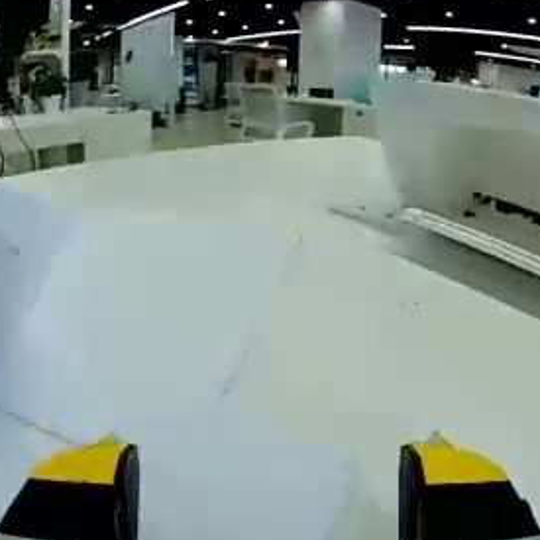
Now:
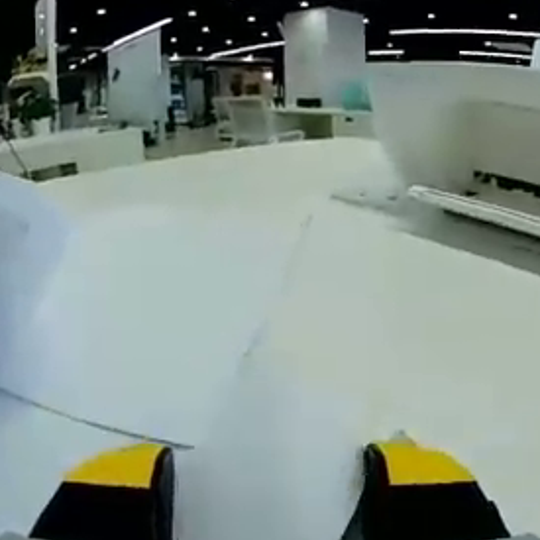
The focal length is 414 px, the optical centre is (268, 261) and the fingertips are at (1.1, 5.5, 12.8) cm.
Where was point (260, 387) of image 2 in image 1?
[242, 408]
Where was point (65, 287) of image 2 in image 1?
[62, 295]
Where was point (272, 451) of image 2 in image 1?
[245, 475]
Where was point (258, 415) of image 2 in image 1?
[235, 440]
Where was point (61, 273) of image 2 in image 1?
[57, 277]
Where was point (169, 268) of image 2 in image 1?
[163, 280]
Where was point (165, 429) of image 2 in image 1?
[145, 441]
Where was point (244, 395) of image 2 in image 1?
[226, 415]
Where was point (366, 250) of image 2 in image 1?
[357, 271]
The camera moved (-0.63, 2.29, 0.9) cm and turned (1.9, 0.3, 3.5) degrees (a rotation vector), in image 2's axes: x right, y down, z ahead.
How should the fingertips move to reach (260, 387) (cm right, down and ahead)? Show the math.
Same point in image 1: (242, 408)
Lens distortion: too large to triangulate
Depth ≈ 15.9 cm
Right of the camera ≈ -0.3 cm
Down from the camera ≈ 5.0 cm
From the fingertips = (right, down, depth) − fingertips = (-0.3, 5.0, 15.9) − (1.1, 5.5, 12.8) = (-1.4, -0.5, 3.1) cm
Is that point where the fingertips would close? no
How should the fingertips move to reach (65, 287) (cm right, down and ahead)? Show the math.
Same point in image 1: (62, 295)
Lens distortion: large, but it mostly cancels out here
Without the rotation = (62, 295) rotated by (-1.9, -0.3, -3.5) degrees = (61, 322)
Shift in y = 322 − 287 = 35 px
Pixels from centre = 322 − 261 = 61 px
Depth = (focal length × move down − pixels from centre × move ahead) ÷ shift = (414 × 2.29 − 61 × 0.9) ÷ 35 = (948.06 − 54.9) ÷ 35 = 893.16 ÷ 35 = 25.5 cm
Right of the camera ≈ -13.6 cm
Down from the camera ≈ 1.7 cm
From the fingertips = (right, down, depth) − fingertips = (-13.6, 1.7, 25.5) − (1.1, 5.5, 12.8) = (-14.7, -3.8, 12.7) cm
Is that point where the fingertips would close? no
